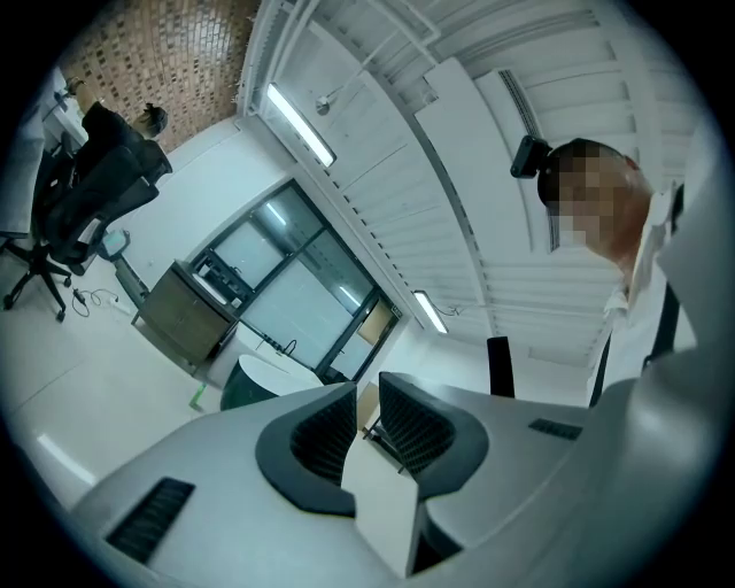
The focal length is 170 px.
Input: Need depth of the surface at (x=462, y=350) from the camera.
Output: 132.1 inches.
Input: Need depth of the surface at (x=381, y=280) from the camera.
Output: 132.2 inches.
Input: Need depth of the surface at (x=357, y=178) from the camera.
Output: 81.3 inches.
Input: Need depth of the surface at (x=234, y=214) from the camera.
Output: 68.0 inches.
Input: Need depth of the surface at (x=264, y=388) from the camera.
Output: 44.0 inches.
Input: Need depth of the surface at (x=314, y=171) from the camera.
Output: 85.2 inches.
